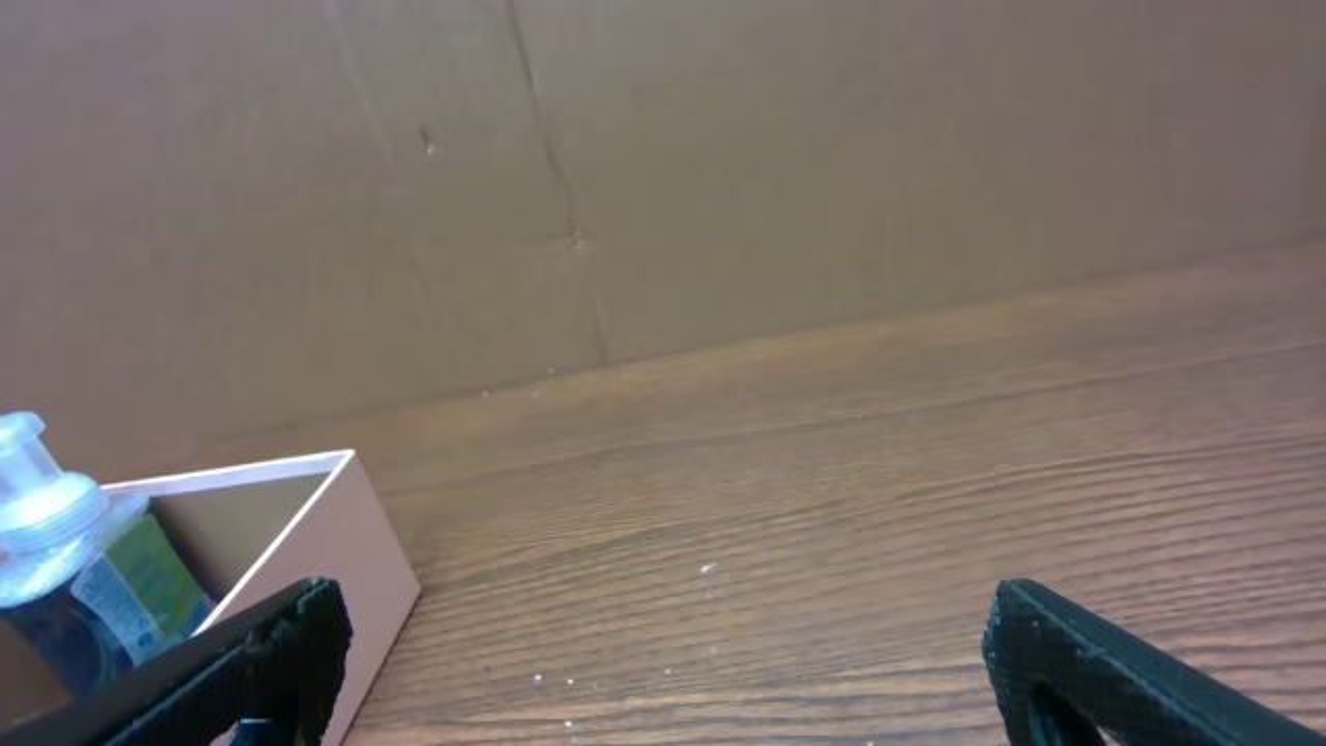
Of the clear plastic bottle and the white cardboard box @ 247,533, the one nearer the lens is the clear plastic bottle.
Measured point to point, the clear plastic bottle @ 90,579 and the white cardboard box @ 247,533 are 8.0 centimetres apart.
